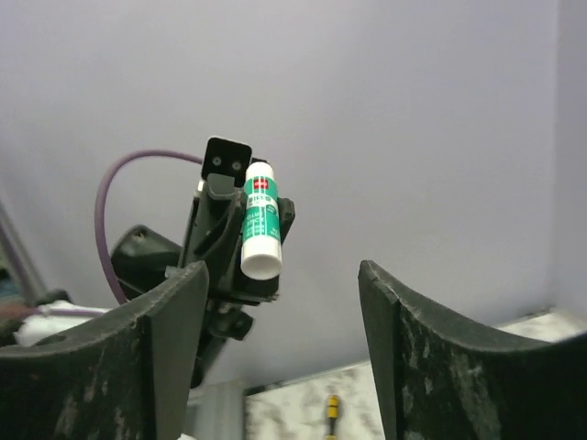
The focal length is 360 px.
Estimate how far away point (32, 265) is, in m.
0.67
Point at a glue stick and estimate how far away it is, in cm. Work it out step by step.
Location: (261, 236)
Endpoints: (244, 220), (278, 220)
Size in pixels = 278 - 244 = 34 px
Actual size ≈ 1.7 cm
Depth = focal length · actual size / size in pixels = 360 · 1.7 / 34 = 18.0 cm
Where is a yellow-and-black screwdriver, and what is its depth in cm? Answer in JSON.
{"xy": [333, 410], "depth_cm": 66.3}
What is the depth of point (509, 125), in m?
0.70
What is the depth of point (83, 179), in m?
0.63
